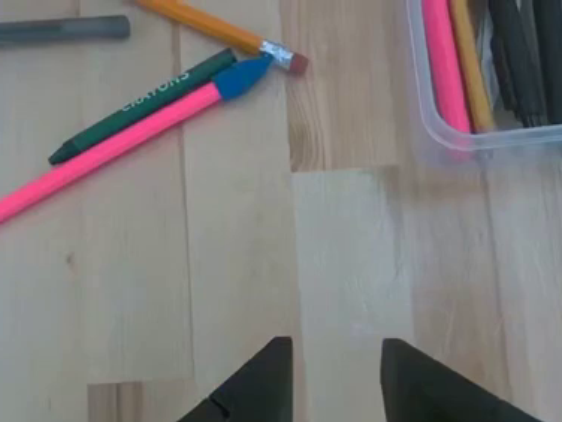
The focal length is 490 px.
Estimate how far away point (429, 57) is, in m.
0.200
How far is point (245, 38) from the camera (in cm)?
20.4
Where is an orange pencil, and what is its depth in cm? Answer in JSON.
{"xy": [292, 57], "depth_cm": 20.1}
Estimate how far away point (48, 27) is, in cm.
20.9
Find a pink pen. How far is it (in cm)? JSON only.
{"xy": [238, 77], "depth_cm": 19.9}
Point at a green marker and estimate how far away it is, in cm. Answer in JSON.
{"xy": [195, 77], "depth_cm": 20.0}
